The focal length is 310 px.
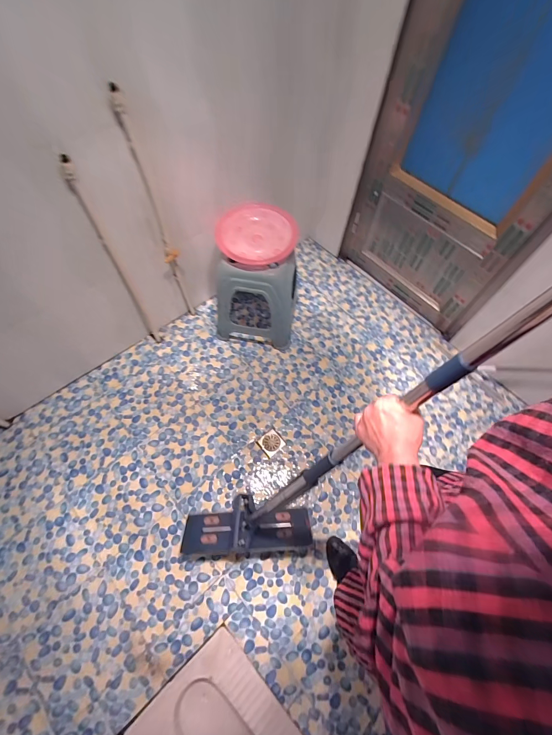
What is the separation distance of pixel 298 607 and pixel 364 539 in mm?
947

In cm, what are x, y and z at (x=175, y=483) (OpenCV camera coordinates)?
(-39.9, 45.8, 123.1)

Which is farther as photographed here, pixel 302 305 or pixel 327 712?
pixel 302 305

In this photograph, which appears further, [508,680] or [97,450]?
[97,450]

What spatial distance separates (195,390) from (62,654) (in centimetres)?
96.3

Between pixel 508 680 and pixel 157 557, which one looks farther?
pixel 157 557

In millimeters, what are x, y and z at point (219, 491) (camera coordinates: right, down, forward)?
(-223, 489, 1225)

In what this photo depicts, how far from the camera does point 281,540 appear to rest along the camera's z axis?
104.2 centimetres

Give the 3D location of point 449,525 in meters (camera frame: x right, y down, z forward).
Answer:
(0.086, 0.078, 0.154)

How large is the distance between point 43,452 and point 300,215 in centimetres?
160.7

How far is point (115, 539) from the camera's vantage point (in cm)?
114.0

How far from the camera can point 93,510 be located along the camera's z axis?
118.0cm

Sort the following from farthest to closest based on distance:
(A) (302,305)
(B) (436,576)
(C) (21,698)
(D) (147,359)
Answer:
(A) (302,305)
(D) (147,359)
(C) (21,698)
(B) (436,576)

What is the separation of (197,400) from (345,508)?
0.77 meters

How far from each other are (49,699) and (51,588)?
0.946 ft

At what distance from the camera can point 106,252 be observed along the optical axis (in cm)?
110.5

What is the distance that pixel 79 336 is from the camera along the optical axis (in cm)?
130.6

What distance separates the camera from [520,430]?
20.5cm

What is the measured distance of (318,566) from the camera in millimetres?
1129

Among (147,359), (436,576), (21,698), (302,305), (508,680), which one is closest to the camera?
(508,680)

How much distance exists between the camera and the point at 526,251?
3.726 feet

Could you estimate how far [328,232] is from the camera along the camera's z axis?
1807 millimetres

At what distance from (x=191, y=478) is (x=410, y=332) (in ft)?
4.11
